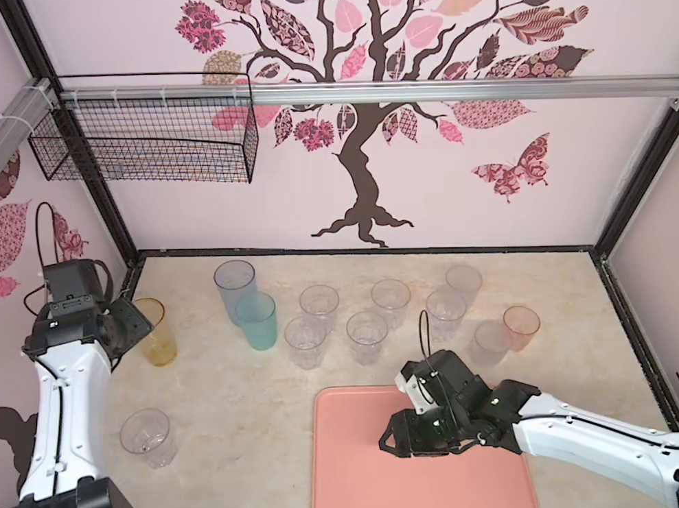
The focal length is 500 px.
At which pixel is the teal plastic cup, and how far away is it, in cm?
(257, 312), 108.3 cm
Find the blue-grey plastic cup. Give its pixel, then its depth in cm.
(235, 280), 104.3 cm
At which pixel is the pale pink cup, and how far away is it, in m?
(491, 343), 1.051 m
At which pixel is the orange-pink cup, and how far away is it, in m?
(522, 323), 1.006 m
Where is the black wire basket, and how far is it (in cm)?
(214, 140), 81.1 cm
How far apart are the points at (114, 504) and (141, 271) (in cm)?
86.7
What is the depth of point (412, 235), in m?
1.25
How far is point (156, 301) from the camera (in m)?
0.96
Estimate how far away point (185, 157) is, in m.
0.85
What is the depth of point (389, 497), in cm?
84.9
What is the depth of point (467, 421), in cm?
64.1
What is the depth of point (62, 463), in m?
0.43
